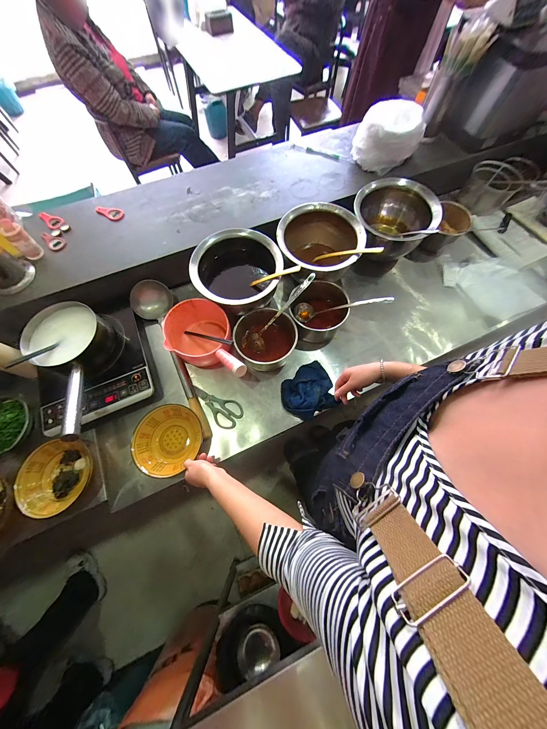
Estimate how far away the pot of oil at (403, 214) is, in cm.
77.7
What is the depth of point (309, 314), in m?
0.663
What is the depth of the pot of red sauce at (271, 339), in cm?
69.2
